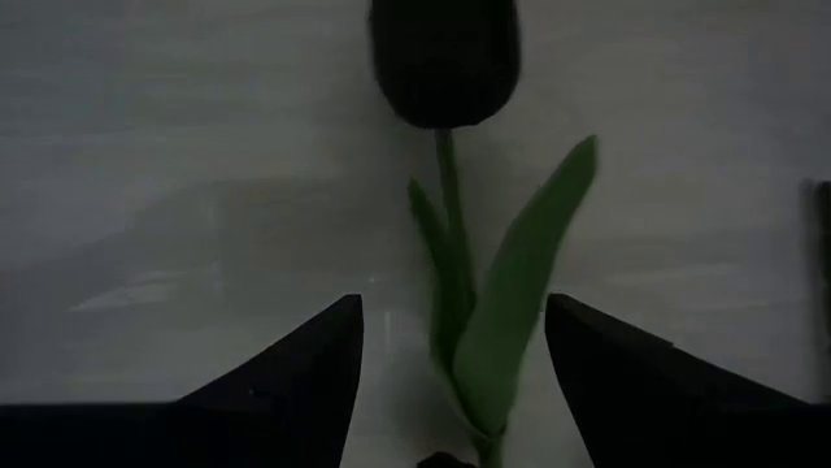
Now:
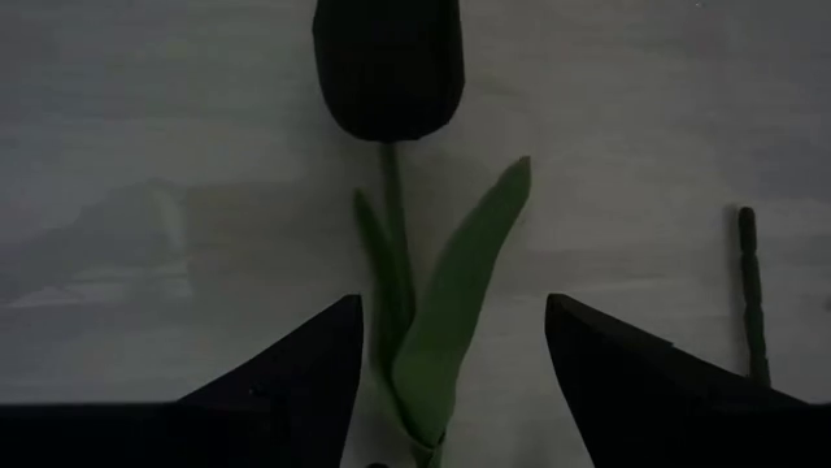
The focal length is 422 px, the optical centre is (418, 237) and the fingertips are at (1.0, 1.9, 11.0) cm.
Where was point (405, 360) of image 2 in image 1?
[466, 348]
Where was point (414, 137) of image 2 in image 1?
[473, 122]
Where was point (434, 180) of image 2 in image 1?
[489, 170]
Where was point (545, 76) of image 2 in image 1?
[602, 57]
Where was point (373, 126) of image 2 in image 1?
[430, 114]
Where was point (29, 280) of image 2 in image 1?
[88, 284]
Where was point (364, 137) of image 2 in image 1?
[420, 125]
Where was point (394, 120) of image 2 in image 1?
[451, 109]
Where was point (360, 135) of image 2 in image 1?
[416, 124]
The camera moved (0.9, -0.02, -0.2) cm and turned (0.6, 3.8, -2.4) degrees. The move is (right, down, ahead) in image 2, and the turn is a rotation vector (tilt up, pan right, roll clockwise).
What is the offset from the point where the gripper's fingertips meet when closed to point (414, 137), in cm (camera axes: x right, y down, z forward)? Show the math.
In image 1: (473, 122)
Lens distortion: small
With the camera's turn undone = (473, 122) rotated by (-0.6, -3.8, 2.4) degrees = (449, 129)
Disparity in x = 449 - 414 = 35 px
Pixels from centre = 449 - 418 = 31 px
Depth = (focal length · move right - pixels from centre · move ahead) / disparity = (422 · 0.9 - 31 · (-0.2)) / 35 = (379.8 - (-6.2)) / 35 = 386 / 35 = 11.0 cm
Right of the camera = (x - centre x) · depth / focal length = (414 - 418) · 11.0 / 422 = -0.1 cm
Down from the camera = (y - centre y) · depth / focal length = (137 - 237) · 11.0 / 422 = -2.6 cm
Offset = (right, down, depth) - fingertips = (-0.1, -2.6, 11.0) - (1.0, 1.9, 11.0) = (-1.1, -4.5, 0.0) cm
Would the fingertips close on that exact spot? no
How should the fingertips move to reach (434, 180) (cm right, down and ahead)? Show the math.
In image 1: (489, 170)
Lens distortion: small
With the camera's turn undone = (489, 170) rotated by (-0.6, -3.8, 2.4) degrees = (463, 178)
Disparity in x = 463 - 434 = 29 px
Pixels from centre = 463 - 418 = 45 px
Depth = (focal length · move right - pixels from centre · move ahead) / disparity = (422 · 0.9 - 45 · (-0.2)) / 29 = (379.8 - (-9)) / 29 = 388.8 / 29 = 13.4 cm
Right of the camera = (x - centre x) · depth / focal length = (434 - 418) · 13.4 / 422 = 0.5 cm
Down from the camera = (y - centre y) · depth / focal length = (180 - 237) · 13.4 / 422 = -1.8 cm
Offset = (right, down, depth) - fingertips = (0.5, -1.8, 13.4) - (1.0, 1.9, 11.0) = (-0.5, -3.7, 2.4) cm
Would the fingertips close on that exact spot? no
